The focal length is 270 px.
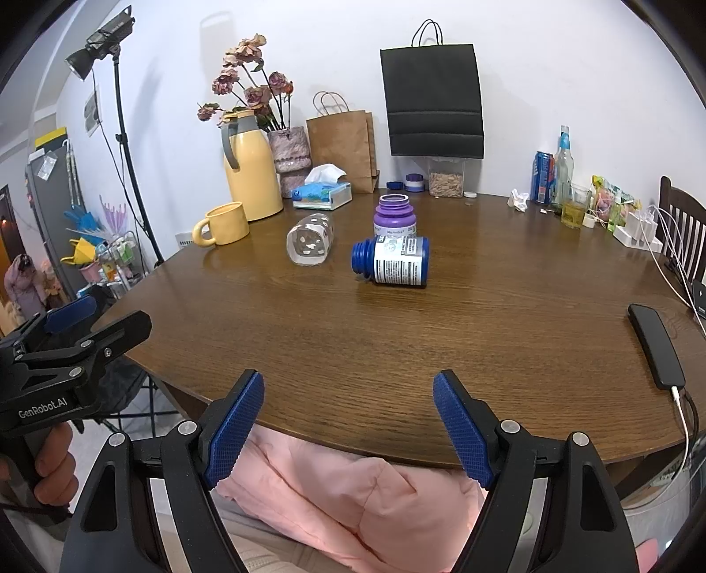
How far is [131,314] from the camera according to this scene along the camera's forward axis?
11.8 cm

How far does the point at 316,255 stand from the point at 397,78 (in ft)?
1.757

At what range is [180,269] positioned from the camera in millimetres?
502

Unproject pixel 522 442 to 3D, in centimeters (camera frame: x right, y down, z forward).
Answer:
(5.2, 4.3, 6.1)

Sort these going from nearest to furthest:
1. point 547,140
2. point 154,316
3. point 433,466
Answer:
point 433,466
point 154,316
point 547,140

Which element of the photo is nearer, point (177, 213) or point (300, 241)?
point (300, 241)

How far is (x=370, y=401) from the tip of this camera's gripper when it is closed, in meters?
0.109

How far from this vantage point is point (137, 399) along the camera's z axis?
2.851 ft

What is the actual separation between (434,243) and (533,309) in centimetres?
21.6

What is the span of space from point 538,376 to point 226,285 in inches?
17.69

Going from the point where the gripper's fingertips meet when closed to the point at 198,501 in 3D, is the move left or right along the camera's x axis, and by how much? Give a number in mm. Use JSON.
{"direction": "left", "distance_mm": 37}

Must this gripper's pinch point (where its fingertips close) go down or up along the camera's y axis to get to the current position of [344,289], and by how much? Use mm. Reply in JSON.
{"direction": "up", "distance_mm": 49}

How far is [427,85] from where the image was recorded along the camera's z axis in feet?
1.634

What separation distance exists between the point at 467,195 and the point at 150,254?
1.894 m

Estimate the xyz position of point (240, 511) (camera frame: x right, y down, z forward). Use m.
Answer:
(-0.126, 0.246, 0.224)

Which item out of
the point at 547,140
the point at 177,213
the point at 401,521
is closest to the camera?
the point at 401,521

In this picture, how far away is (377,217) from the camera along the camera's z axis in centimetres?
37.7

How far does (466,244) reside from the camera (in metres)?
0.442

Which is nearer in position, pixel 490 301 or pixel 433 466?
pixel 433 466

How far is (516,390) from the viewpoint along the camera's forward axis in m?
0.204

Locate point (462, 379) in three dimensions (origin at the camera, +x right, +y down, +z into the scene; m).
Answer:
(0.104, 0.074, 0.226)

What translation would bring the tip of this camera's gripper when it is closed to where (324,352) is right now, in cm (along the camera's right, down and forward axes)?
(-2.7, 1.9, 14.8)

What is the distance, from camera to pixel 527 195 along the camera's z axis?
579 mm

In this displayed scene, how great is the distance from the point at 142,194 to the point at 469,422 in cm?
182.7

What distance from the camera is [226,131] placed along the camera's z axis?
50.9 cm

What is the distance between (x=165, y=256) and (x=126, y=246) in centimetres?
32.9

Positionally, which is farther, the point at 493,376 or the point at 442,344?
the point at 442,344
